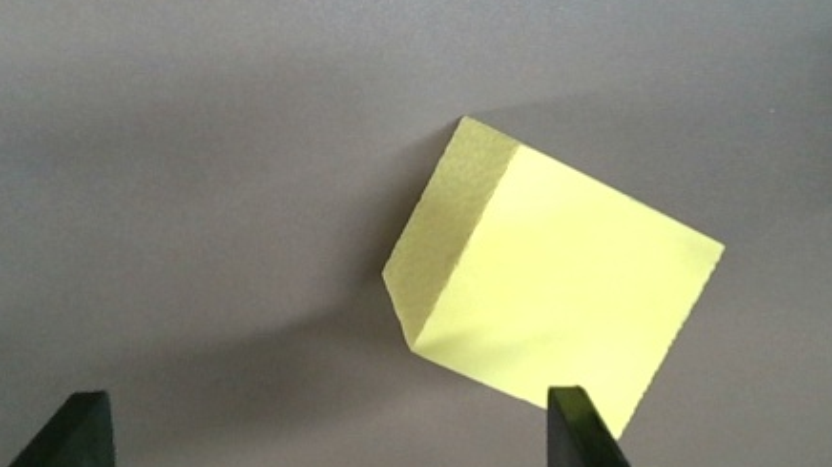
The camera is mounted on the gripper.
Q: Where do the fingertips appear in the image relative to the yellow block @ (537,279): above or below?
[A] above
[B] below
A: B
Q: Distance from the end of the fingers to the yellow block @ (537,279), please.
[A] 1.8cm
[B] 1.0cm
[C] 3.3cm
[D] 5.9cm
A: D
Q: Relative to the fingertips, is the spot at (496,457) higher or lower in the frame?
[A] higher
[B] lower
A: B
